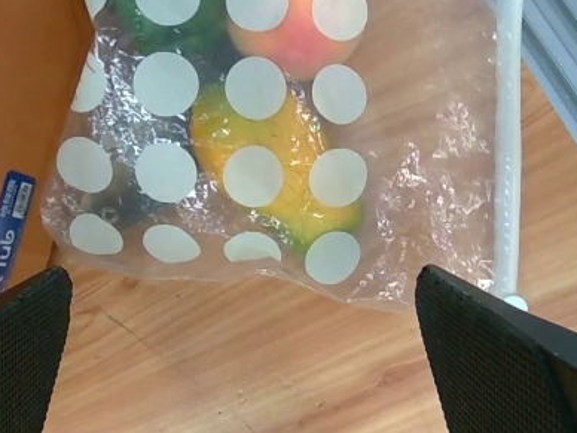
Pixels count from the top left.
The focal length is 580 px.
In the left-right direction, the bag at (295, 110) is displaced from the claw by 0.023 metres to the right.
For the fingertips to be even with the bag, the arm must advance 0.131 metres.
